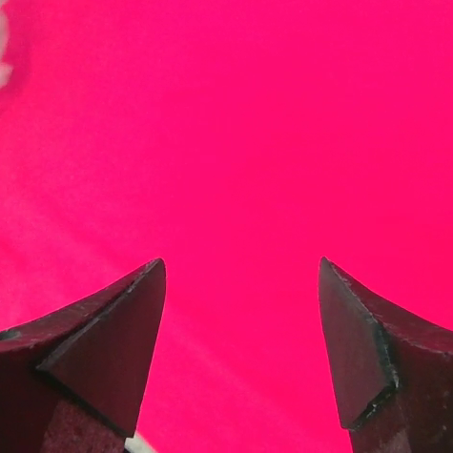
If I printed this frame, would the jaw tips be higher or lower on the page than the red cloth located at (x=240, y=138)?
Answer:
The jaw tips are lower in the frame.
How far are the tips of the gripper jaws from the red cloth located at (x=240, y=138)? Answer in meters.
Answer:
It's 0.190 m.
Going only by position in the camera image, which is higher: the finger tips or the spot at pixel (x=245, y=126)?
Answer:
The spot at pixel (x=245, y=126) is higher in the camera image.
